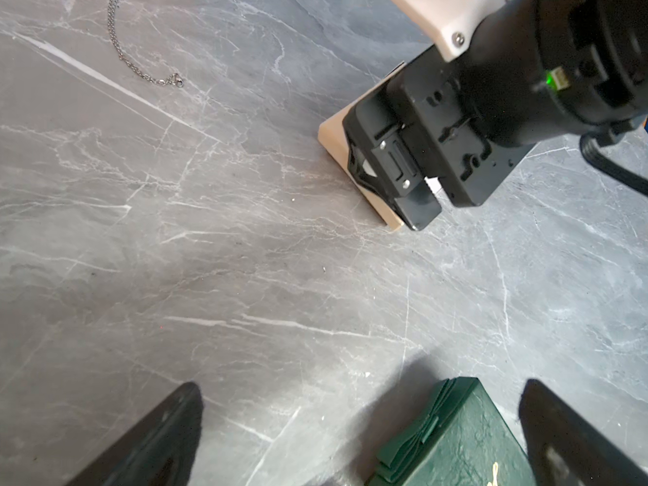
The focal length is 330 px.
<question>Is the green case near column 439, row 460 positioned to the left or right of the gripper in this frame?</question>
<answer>right</answer>
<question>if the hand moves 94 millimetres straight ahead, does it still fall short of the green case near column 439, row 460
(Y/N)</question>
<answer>N</answer>
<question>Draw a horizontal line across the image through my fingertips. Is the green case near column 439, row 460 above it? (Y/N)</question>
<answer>N</answer>
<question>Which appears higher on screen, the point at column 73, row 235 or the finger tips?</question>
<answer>the point at column 73, row 235</answer>
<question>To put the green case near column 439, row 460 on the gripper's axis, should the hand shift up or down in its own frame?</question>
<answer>down</answer>
